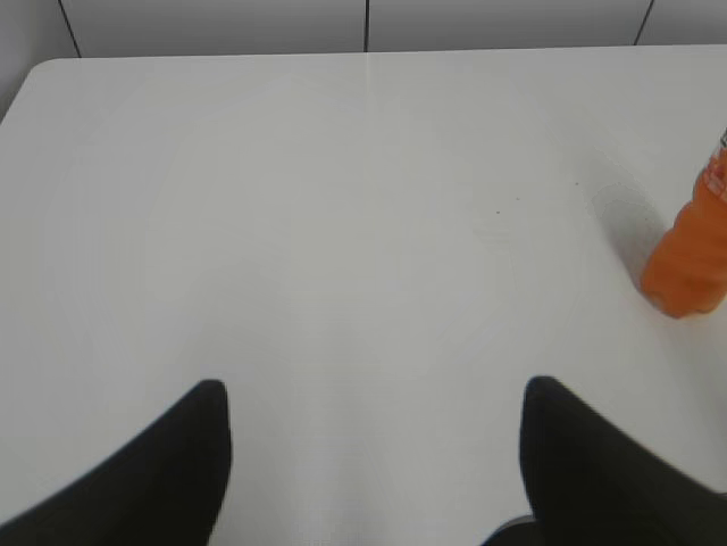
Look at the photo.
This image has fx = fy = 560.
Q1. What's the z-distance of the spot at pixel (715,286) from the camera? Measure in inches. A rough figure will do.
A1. 16

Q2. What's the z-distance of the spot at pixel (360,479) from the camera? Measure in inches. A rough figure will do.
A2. 14

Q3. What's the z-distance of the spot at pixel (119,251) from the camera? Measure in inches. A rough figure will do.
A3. 19

